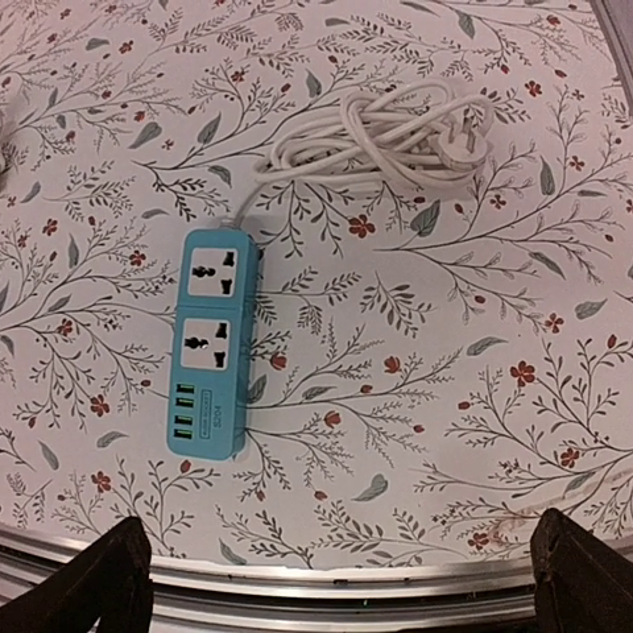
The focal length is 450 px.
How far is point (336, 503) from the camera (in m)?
0.305
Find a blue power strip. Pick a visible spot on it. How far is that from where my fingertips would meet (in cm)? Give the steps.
Where the fingertips would meet: pixel (341, 546), depth ≈ 9.3 cm
Blue power strip: pixel (218, 286), depth ≈ 30.0 cm
Ahead = object depth - fingertip depth = 30.0 - 9.3 = 20.7 cm
Right of the fingertips ≈ -8.1 cm
Down from the fingertips ≈ -7.1 cm
Total distance = √(ahead² + right² + down²) = √(20.7² + (-8.1)² + (-7.1)²) = 23.3 cm
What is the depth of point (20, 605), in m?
0.052
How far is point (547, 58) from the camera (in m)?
0.345
